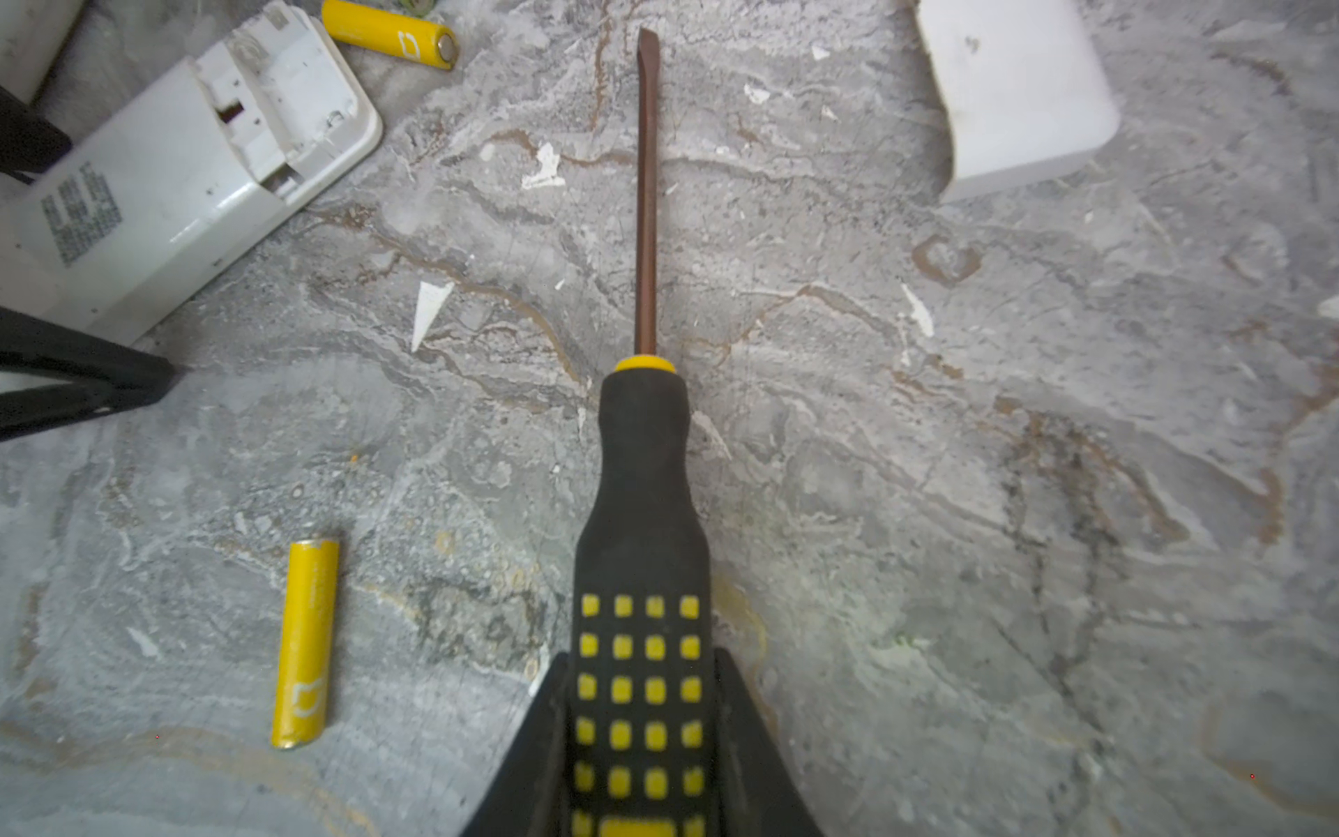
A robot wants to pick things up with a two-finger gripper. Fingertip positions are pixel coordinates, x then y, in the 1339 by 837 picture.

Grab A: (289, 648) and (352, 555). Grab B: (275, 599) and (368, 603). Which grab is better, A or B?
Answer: B

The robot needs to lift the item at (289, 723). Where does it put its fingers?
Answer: [[262, 631], [375, 637]]

